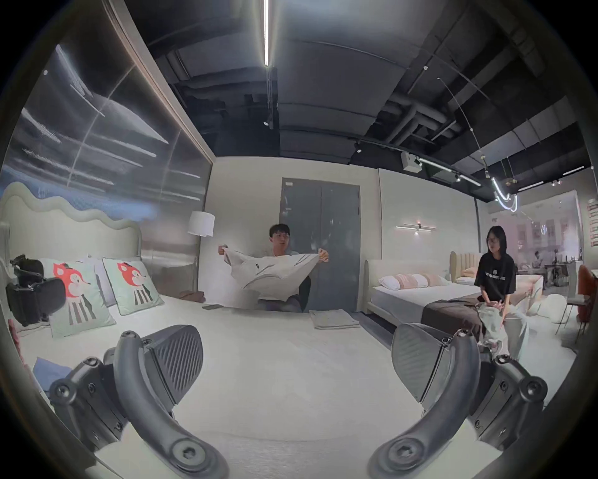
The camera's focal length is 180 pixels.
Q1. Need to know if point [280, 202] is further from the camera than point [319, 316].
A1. yes

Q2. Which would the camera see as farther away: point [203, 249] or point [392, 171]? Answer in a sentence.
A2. Point [392, 171] is farther.

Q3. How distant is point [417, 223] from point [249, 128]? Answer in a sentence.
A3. It comes to 13.1 ft.

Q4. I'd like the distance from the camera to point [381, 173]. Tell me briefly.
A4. Close to 10.6 ft.

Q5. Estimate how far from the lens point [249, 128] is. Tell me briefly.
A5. Around 10.3 ft.

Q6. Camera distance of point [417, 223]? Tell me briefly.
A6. Maybe 10.4 ft.

